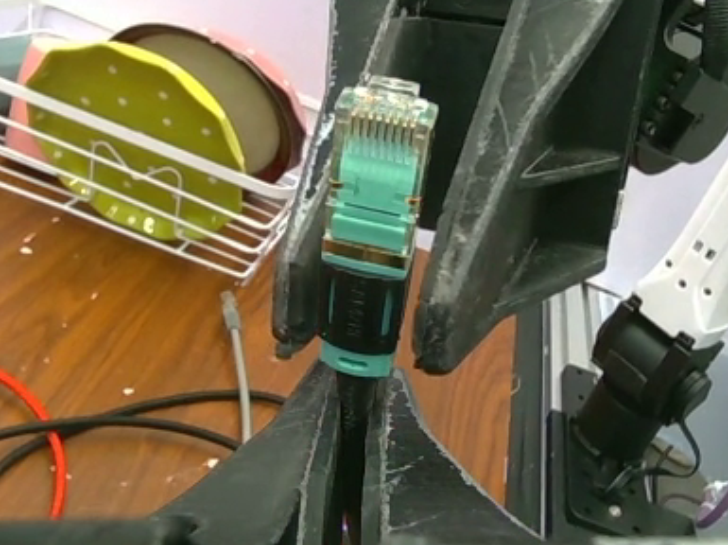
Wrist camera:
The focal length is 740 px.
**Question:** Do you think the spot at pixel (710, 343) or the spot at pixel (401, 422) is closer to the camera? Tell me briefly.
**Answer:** Closer: the spot at pixel (401, 422)

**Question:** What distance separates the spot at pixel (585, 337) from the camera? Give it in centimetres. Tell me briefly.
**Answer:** Somewhere near 79.3cm.

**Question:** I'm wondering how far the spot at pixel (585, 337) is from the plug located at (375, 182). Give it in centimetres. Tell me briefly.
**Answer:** Approximately 73.6cm.

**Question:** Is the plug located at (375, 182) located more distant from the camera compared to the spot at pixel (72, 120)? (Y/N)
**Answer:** N

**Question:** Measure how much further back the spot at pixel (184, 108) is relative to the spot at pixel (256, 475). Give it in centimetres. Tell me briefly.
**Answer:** by 49.3cm

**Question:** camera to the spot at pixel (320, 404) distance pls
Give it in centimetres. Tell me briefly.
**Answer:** 11.4cm from the camera.

